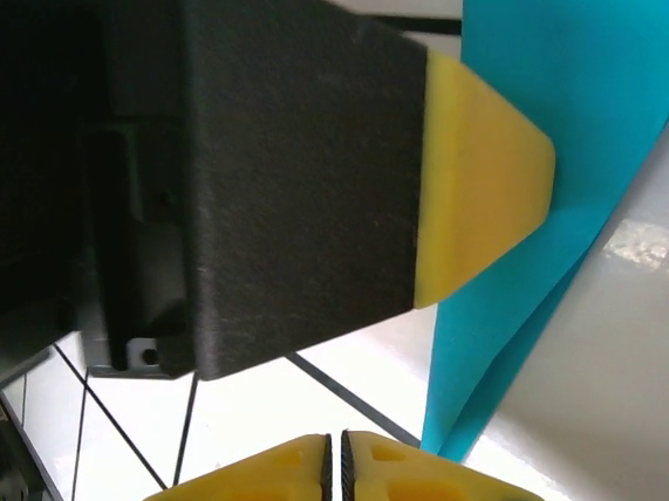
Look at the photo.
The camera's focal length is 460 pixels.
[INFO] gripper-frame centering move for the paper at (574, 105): 4.6 cm to the right / 6.4 cm up
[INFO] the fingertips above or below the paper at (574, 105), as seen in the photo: below
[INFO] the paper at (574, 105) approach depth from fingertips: 2.8 cm
